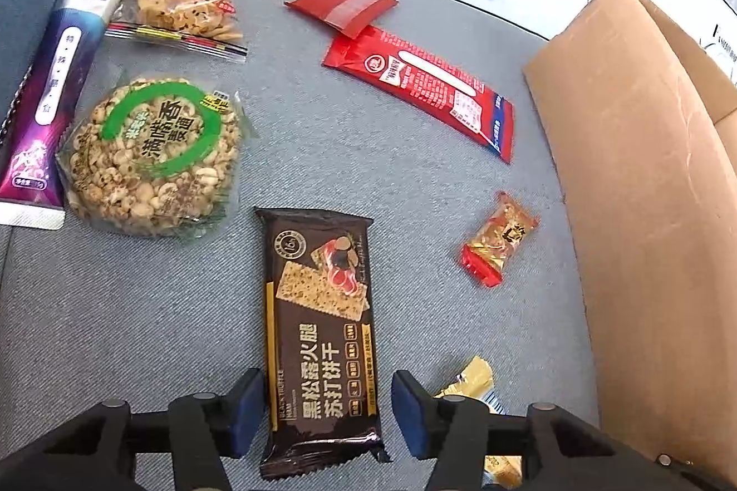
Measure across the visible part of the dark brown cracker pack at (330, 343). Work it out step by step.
Physical size ≈ 4.4 cm
Edges: (266, 344), (374, 343)
Apparent size = √((374 − 266)² + (344 − 343)²) = 108 px
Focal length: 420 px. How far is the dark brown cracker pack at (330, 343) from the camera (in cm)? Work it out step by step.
Distance = focal length × physical size / apparent size = 420 × 4.4 / 108 = 17.1 cm
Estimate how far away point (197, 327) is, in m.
0.168
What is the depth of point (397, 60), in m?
0.241
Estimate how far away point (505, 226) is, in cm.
21.7
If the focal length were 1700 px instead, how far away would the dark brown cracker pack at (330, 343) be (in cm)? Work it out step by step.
Distance = focal length × physical size / apparent size = 1700 × 4.4 / 108 = 69.3 cm
